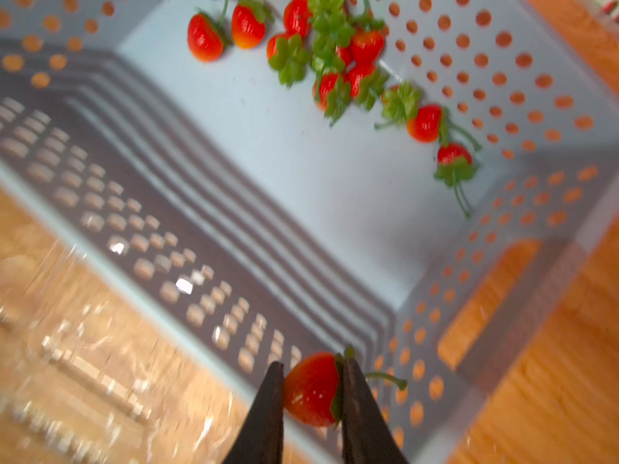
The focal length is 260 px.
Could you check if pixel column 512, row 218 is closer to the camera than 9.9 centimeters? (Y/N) N.
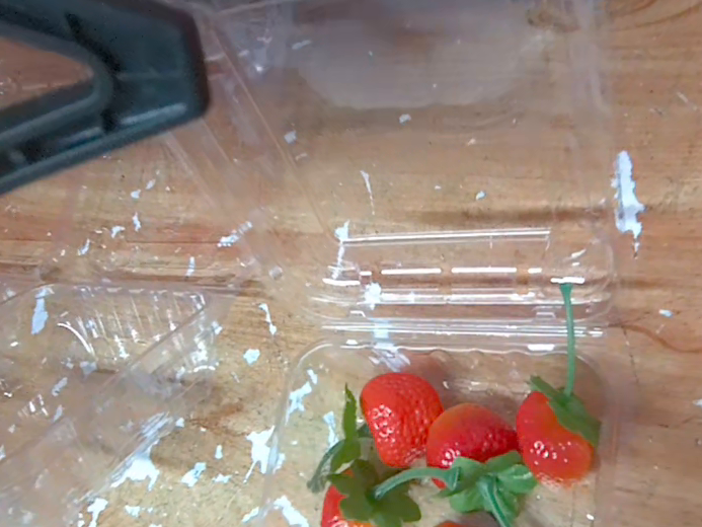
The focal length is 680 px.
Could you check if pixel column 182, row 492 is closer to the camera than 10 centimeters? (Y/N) N.
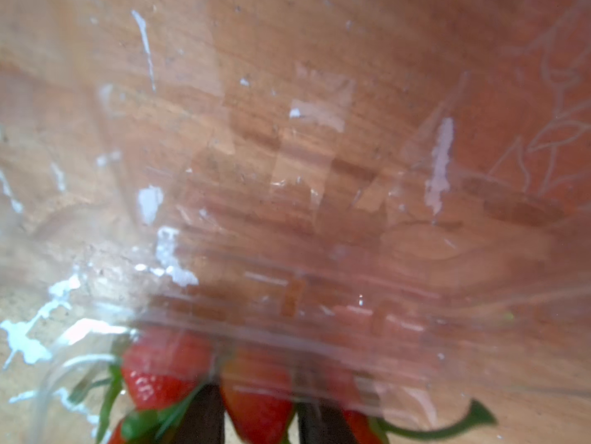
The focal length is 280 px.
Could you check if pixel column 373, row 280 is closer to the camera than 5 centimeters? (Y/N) N.
